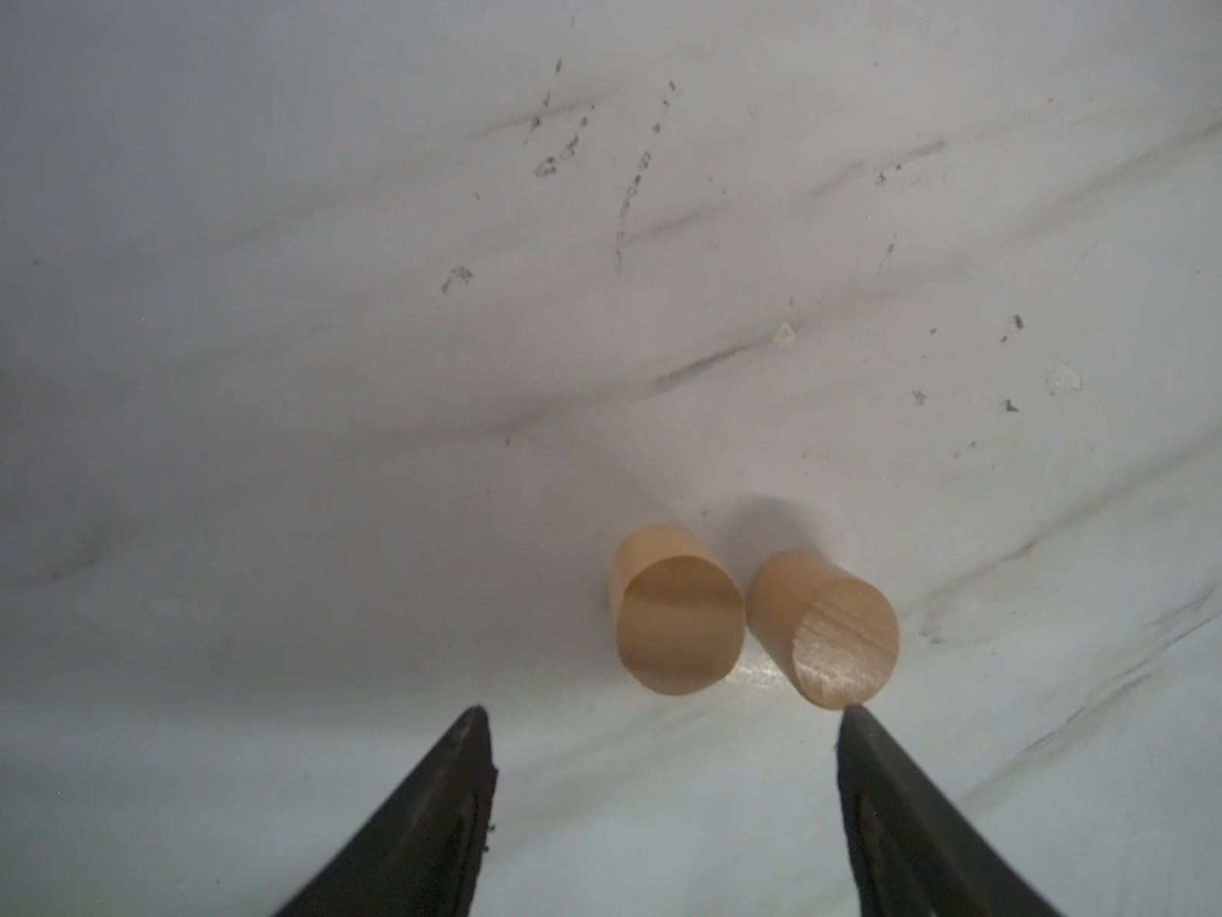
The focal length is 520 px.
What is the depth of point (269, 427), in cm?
12.2
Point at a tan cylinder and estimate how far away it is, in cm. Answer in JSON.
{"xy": [824, 622], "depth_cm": 11.9}
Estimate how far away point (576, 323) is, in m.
0.134
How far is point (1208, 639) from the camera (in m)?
0.179
